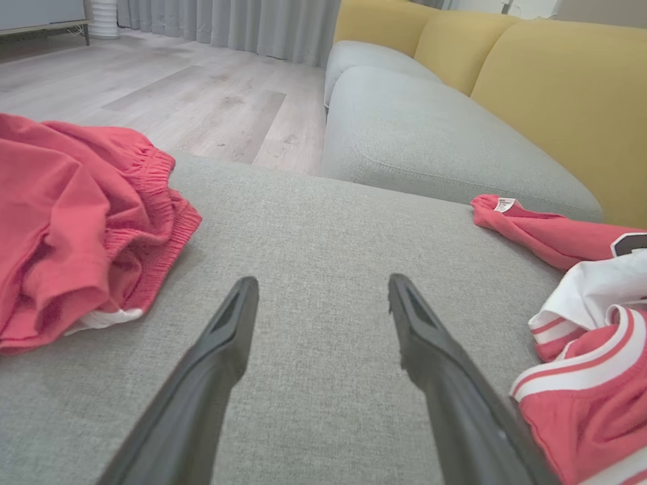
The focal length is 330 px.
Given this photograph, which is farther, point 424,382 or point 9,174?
point 9,174

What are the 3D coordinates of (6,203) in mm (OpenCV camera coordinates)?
(-178, -22, 178)

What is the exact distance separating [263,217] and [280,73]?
2.825 m

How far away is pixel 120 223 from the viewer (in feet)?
0.635

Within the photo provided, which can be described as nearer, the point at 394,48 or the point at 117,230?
the point at 117,230

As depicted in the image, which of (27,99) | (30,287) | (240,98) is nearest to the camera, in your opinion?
(30,287)

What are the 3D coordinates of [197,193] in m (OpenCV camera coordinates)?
(-0.121, -0.047, 0.319)

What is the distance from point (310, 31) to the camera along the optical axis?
3221 mm

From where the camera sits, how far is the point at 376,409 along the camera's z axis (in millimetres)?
171

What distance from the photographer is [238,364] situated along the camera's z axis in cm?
8.2

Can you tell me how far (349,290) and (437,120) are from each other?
668 mm

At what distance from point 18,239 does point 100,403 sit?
107mm

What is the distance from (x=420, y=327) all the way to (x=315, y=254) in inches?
7.34

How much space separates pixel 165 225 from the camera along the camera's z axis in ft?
0.709

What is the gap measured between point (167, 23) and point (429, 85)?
10.168ft

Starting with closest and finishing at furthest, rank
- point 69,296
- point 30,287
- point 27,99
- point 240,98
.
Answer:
1. point 69,296
2. point 30,287
3. point 27,99
4. point 240,98

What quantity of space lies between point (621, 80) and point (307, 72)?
2653 mm

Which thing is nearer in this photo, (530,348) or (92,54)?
(530,348)

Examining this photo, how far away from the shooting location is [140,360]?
17.1 centimetres

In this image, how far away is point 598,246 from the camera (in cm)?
26.2

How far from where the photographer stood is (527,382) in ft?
0.587

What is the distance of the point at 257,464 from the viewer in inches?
5.64

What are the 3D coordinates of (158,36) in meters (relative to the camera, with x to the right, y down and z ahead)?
(-1.565, -1.960, 3.129)
